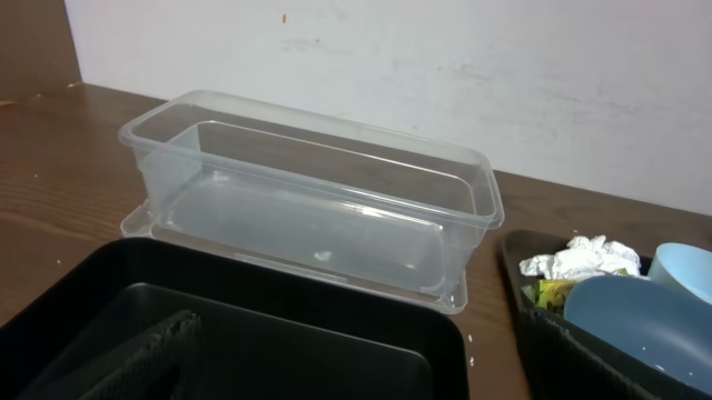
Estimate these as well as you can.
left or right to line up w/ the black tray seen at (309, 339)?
Left.
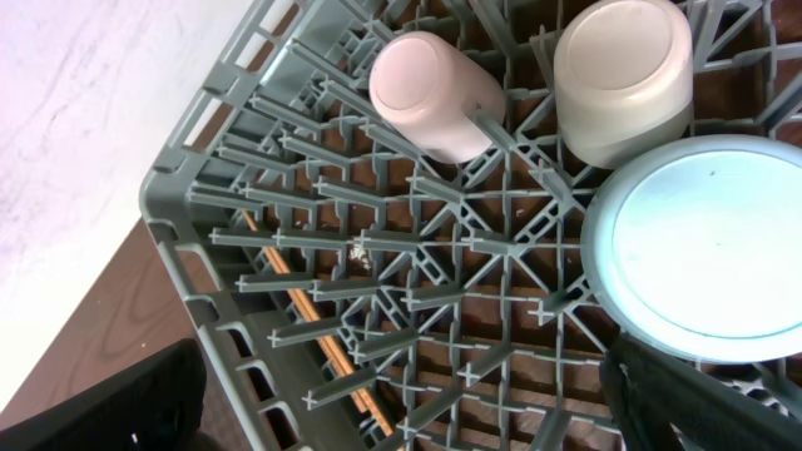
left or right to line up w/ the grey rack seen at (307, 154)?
Left.
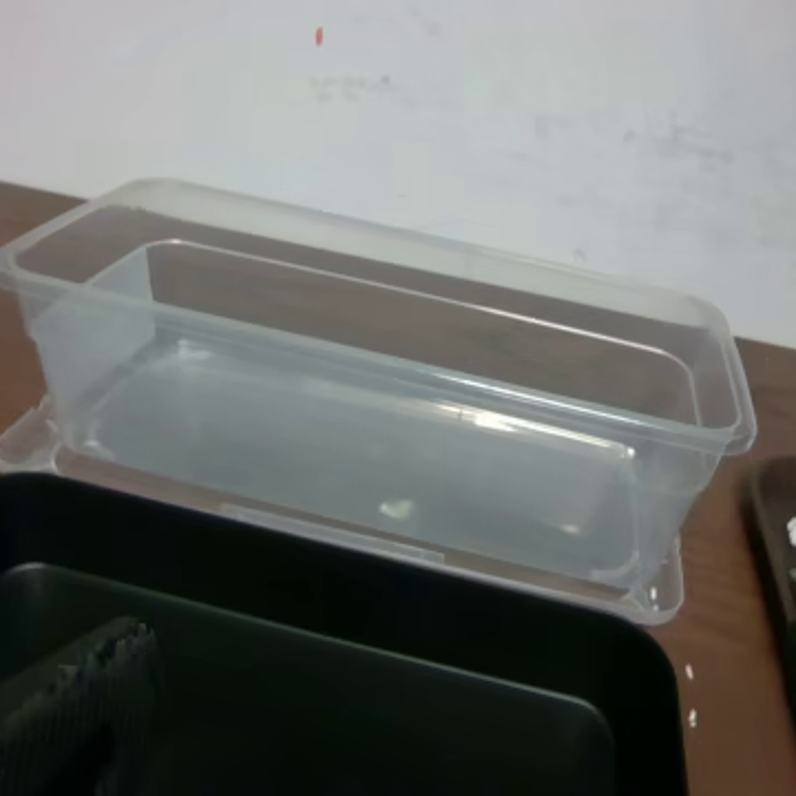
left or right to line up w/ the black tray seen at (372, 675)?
Left.
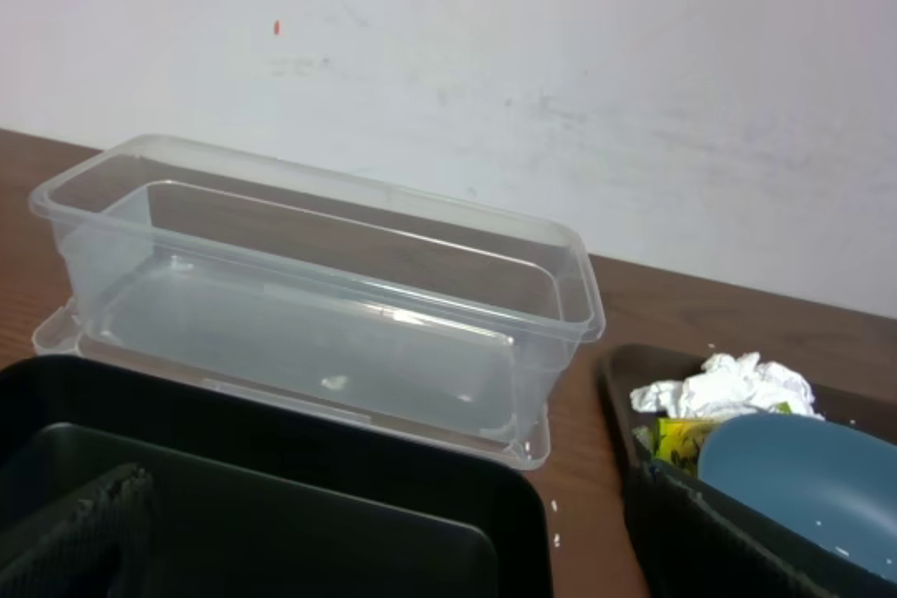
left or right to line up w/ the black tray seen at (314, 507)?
Left.
